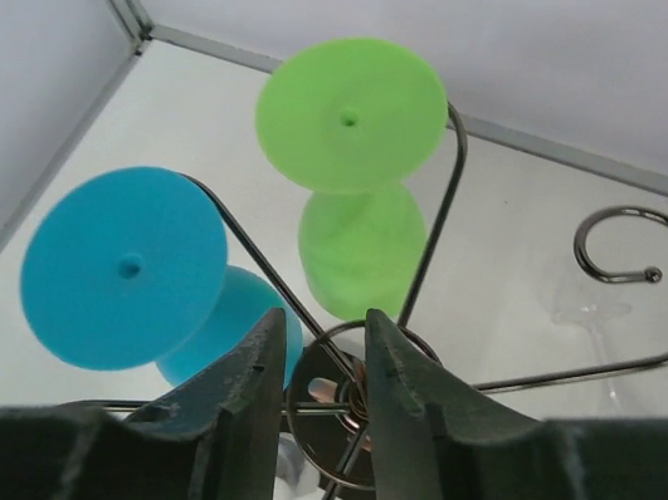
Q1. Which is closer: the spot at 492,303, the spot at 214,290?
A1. the spot at 214,290

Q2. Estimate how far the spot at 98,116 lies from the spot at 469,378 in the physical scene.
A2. 55.5 cm

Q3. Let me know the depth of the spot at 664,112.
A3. 47.8 cm

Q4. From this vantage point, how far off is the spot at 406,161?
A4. 18.6 cm

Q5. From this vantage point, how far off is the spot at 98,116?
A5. 63.7 cm

